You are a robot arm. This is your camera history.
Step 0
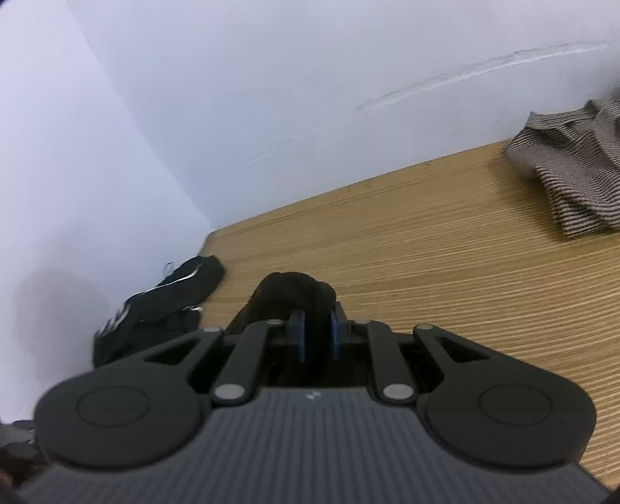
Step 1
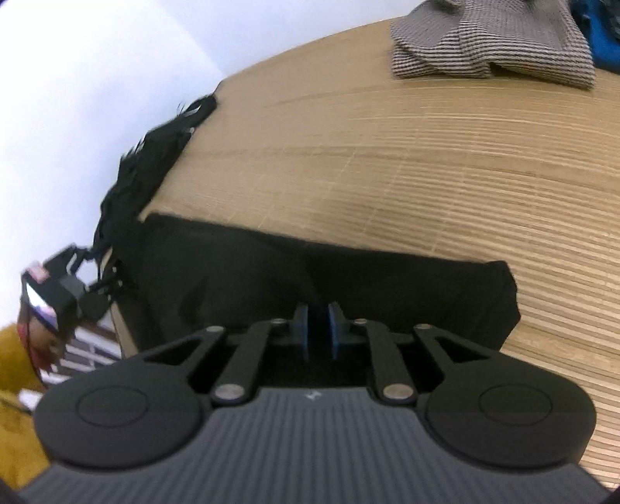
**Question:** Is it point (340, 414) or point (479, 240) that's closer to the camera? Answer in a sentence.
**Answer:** Between point (340, 414) and point (479, 240), the one more in the foreground is point (340, 414).

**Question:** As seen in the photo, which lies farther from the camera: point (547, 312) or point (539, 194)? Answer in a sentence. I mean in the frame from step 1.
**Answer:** Given point (547, 312) and point (539, 194), the farther one from the lens is point (539, 194).

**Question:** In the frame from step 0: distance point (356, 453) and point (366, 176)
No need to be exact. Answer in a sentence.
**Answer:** Point (366, 176) lies at a distance from point (356, 453) of about 25 in.

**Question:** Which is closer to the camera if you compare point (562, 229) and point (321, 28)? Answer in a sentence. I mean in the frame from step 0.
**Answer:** Of point (562, 229) and point (321, 28), the one in front from the camera's view is point (562, 229).

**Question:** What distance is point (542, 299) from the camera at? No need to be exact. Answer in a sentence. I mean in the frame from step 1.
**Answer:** The distance from the camera to point (542, 299) is 5 in.

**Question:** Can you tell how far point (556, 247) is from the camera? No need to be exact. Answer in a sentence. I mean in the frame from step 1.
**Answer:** Point (556, 247) is at a depth of 6 in.

